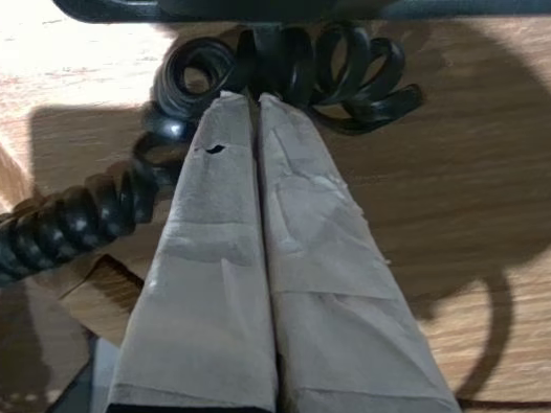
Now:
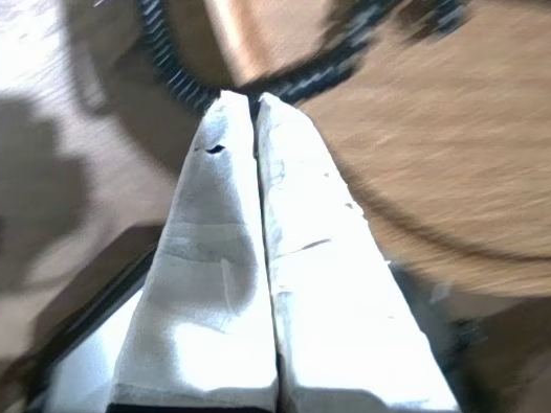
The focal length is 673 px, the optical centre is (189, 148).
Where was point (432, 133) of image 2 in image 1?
hidden
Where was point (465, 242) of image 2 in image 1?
hidden
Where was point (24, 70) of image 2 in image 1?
hidden
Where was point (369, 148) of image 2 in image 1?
hidden
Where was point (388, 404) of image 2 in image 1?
on the gripper
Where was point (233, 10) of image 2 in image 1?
out of view
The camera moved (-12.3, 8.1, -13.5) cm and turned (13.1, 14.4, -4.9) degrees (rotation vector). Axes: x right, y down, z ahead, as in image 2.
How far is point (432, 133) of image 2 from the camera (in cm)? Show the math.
Match in image 1: hidden, so can't triangulate
Depth: about 32.4 cm
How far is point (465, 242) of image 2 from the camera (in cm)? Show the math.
Match in image 1: hidden, so can't triangulate
Depth: about 33.5 cm
